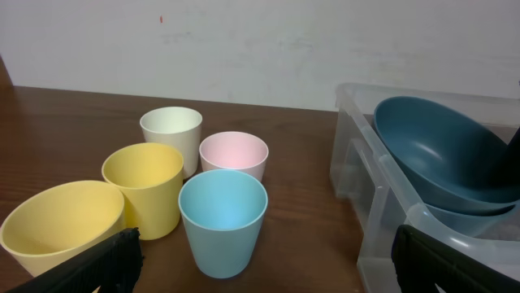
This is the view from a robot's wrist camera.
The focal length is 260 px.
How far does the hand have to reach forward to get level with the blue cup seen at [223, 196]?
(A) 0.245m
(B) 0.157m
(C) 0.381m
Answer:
(B)
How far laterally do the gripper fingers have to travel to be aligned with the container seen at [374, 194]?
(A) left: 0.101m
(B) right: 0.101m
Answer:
(B)
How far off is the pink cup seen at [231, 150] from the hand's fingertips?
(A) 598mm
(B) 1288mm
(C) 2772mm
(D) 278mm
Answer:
(D)
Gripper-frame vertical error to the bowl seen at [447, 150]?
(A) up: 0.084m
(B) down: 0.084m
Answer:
(B)
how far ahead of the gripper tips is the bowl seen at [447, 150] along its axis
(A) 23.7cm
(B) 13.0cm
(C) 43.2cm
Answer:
(A)
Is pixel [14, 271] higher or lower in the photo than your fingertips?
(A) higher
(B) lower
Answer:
(B)
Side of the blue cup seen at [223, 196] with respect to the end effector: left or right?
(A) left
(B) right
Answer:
(A)
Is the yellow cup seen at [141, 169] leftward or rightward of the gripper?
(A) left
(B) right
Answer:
(A)
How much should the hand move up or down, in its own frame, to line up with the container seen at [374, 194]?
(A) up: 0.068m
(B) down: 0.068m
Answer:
(B)
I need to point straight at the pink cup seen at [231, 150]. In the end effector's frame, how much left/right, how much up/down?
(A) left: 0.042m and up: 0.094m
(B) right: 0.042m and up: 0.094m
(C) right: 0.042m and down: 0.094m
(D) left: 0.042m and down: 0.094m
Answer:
(D)
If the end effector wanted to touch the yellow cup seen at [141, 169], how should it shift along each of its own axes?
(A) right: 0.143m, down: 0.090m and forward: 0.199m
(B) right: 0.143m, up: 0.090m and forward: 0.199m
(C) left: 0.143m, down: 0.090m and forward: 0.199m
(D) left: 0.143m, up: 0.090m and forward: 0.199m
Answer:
(C)
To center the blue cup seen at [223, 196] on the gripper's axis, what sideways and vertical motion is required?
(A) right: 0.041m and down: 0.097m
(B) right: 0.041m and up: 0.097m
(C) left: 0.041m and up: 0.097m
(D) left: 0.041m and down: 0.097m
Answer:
(D)
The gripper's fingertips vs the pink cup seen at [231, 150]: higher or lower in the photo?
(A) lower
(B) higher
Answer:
(A)
